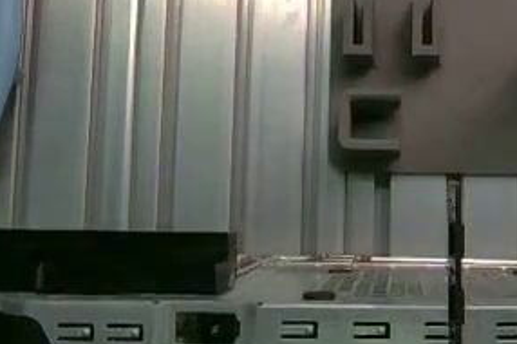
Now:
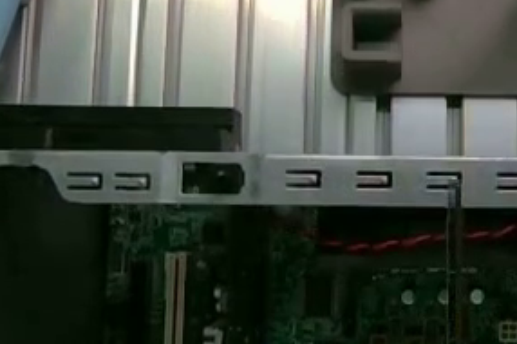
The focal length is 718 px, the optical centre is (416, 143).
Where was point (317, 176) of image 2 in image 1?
[313, 327]
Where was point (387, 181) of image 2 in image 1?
[385, 332]
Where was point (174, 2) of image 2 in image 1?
[169, 78]
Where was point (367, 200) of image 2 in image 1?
out of view
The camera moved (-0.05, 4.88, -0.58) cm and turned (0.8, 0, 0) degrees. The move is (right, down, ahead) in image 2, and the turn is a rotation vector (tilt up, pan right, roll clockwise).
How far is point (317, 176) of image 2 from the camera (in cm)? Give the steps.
Same point in image 1: (313, 327)
Lens distortion: small
With the camera's turn undone = (313, 327) rotated by (-0.8, 0, 0) degrees = (313, 338)
Shift in y = 338 - 176 = 162 px
Pixels from centre = 338 - 143 = 195 px
Depth = (focal length · move down - pixels from centre · move ahead) / shift = (718 · 4.88 - 195 · (-0.58)) / 162 = (3503.84 - (-113.1)) / 162 = 3616.94 / 162 = 22.3 cm
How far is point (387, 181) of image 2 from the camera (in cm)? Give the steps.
Same point in image 1: (385, 332)
Lens distortion: small
With the camera's turn undone = (385, 332) rotated by (-0.8, 0, 0) degrees = (385, 343)
Shift in y = 343 - 181 = 162 px
Pixels from centre = 343 - 143 = 200 px
Depth = (focal length · move down - pixels from centre · move ahead) / shift = (718 · 4.88 - 200 · (-0.58)) / 162 = (3503.84 - (-116)) / 162 = 3619.84 / 162 = 22.3 cm
